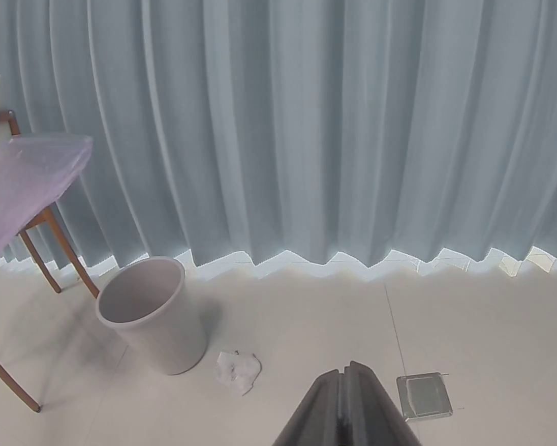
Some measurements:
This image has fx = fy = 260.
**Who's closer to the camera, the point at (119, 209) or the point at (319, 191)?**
the point at (319, 191)

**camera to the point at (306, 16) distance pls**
0.513 metres

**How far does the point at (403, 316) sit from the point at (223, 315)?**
0.503 metres

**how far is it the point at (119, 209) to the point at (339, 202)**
0.767 metres

